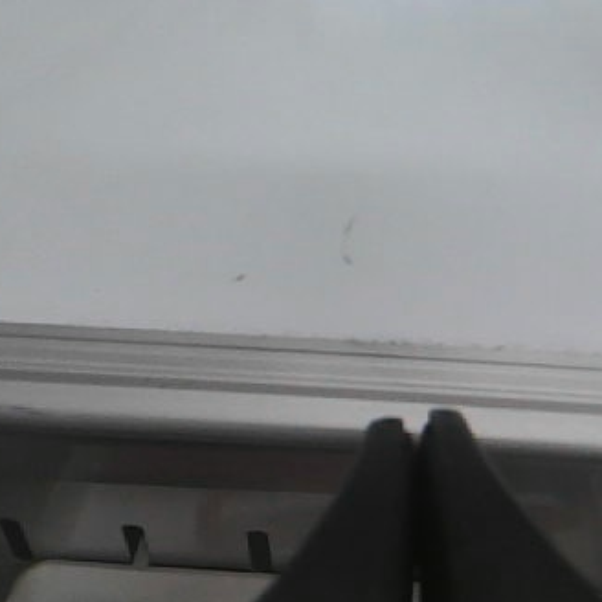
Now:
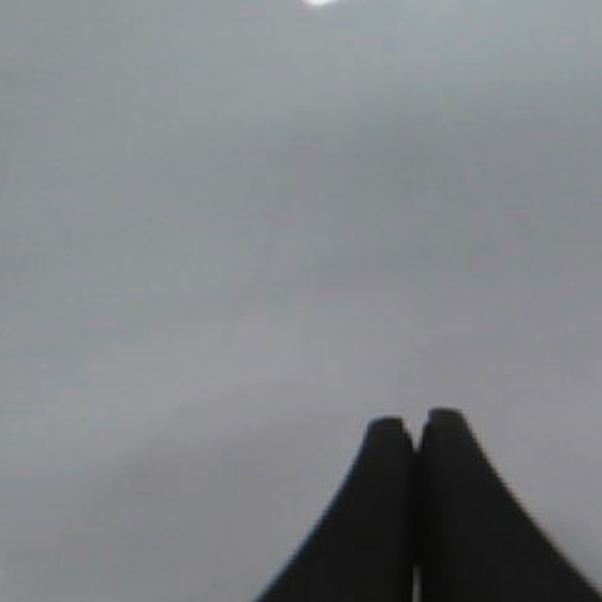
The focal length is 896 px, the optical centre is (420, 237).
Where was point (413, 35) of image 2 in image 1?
out of view
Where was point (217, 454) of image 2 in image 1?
[137, 78]
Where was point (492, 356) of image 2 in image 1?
[415, 48]
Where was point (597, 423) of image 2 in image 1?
[492, 121]
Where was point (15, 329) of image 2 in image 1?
out of view
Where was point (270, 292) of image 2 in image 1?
out of view
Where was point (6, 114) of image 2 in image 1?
out of view
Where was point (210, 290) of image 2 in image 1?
out of view
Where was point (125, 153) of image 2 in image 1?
out of view
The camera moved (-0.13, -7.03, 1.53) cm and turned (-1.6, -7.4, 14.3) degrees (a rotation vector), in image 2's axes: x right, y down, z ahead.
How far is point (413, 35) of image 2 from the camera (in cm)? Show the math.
In image 1: out of view, so can't triangulate
Depth by eye ≈ 18.3 cm
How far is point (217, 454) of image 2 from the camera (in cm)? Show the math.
In image 1: (137, 78)
Lens distortion: small
Without the rotation = (137, 78) rotated by (1.6, 7.4, -14.3) degrees = (226, 117)
Shift in y = 117 − 454 = -337 px
Pixels from centre = 117 − 237 = -120 px
Depth = (focal length × move down − pixels from centre × move ahead) / shift = (896 × (-7.03) − (-120) × 1.53) / (-337) = (-6298.88 − (-183.6)) / (-337) = -6115.28 / (-337) = 18.1 cm
